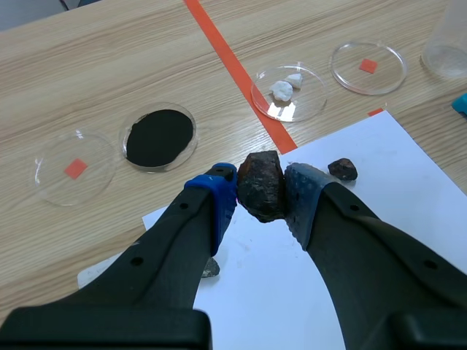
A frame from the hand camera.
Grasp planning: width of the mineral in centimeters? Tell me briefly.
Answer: roughly 2.4 centimetres
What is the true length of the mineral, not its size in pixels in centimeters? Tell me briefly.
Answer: 3.6 centimetres, roughly.
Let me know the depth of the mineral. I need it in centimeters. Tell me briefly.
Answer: The mineral sits about 14.1 centimetres away.
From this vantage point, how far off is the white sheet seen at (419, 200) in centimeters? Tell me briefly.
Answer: 28.2 centimetres or so.
